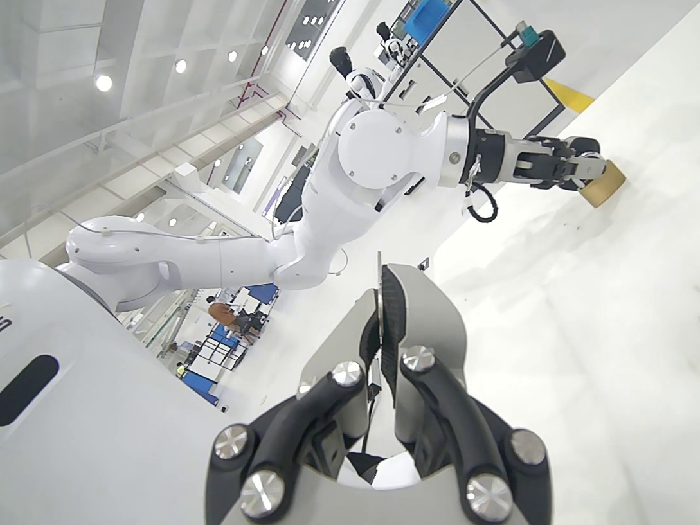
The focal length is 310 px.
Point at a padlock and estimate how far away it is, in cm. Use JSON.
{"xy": [603, 183], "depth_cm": 34.2}
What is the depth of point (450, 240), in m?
0.633
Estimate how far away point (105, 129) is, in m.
3.841
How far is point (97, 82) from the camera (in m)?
3.341
